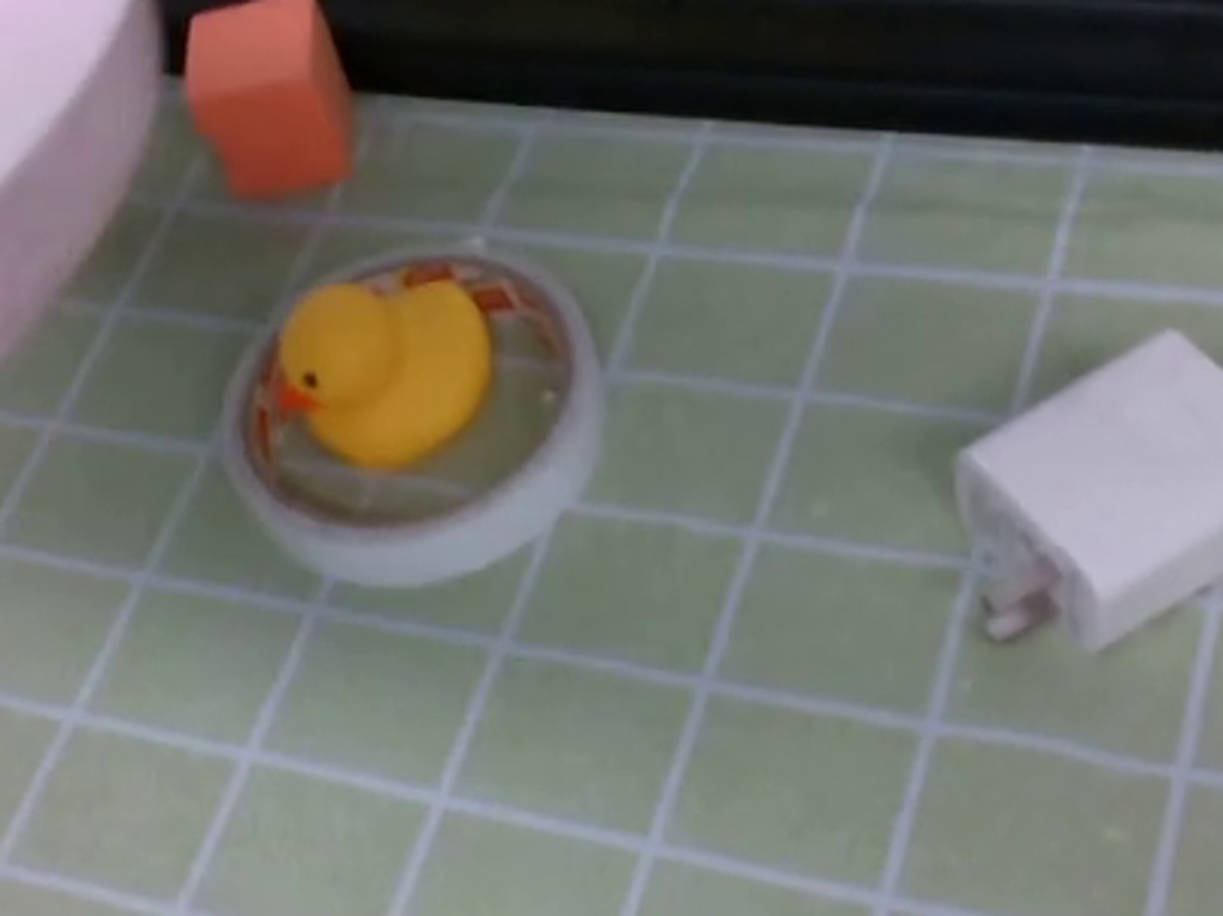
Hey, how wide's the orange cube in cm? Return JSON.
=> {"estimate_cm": 4.2}
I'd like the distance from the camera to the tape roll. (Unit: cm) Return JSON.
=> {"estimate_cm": 41.4}
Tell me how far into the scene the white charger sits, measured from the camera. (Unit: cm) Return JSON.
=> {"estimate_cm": 36.2}
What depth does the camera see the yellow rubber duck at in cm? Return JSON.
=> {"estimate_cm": 41.4}
